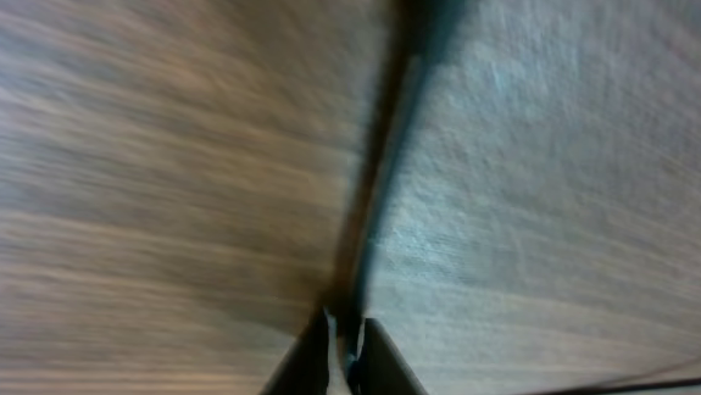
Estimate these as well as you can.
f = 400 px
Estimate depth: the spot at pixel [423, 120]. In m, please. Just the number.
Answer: 0.06
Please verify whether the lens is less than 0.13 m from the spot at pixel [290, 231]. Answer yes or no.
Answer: Yes.
